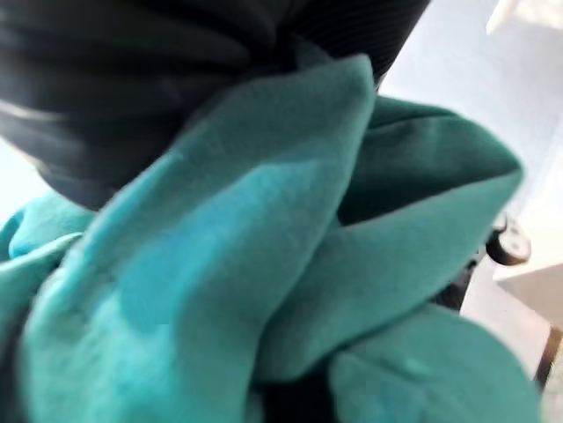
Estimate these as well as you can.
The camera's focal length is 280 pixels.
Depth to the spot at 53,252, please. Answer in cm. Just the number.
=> 6.9
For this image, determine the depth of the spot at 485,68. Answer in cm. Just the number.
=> 57.7
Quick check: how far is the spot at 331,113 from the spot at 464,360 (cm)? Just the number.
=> 5.9
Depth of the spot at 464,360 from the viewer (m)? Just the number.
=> 0.057
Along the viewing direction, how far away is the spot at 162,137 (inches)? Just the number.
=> 2.4
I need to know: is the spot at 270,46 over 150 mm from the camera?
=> No.
